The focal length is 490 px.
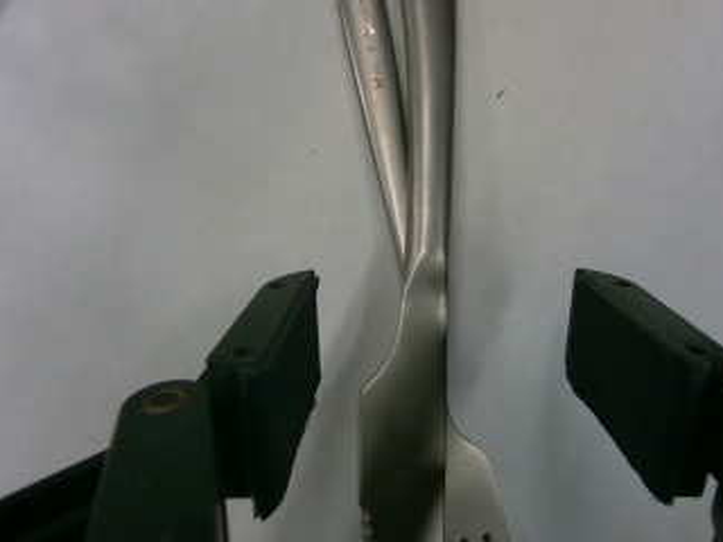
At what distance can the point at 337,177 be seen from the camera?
0.446ft

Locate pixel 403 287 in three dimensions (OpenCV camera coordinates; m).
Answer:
(0.011, 0.004, 0.125)

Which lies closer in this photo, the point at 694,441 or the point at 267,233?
the point at 694,441

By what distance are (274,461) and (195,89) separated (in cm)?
10.9

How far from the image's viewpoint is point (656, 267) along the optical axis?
0.130 meters

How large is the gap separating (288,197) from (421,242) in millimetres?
38

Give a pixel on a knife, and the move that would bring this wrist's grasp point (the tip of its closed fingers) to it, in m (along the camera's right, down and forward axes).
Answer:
[412, 382], offset (-0.007, 0.019, 0.003)

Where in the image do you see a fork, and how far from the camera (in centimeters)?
[473, 484], 12.3 centimeters

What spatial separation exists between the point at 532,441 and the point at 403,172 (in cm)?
8.0

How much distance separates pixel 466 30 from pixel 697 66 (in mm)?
69

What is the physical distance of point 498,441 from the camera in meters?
0.126

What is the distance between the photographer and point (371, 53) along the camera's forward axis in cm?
13.8

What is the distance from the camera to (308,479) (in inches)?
5.02

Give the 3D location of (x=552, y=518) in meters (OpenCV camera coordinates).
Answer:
(0.050, 0.065, 0.124)

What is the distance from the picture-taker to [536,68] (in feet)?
0.450

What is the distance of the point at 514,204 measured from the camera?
13.3 cm

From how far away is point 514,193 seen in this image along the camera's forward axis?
0.134m

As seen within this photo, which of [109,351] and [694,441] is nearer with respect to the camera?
[694,441]
